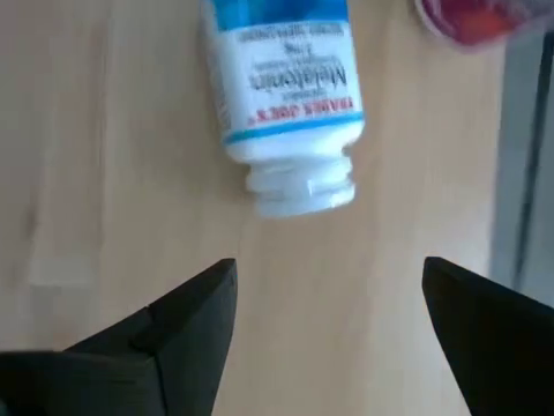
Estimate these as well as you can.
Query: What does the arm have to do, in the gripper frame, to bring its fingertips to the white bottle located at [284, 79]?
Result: 2.0 cm left; 4.9 cm up; 13.3 cm forward
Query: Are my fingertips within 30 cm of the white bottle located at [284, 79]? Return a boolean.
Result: True
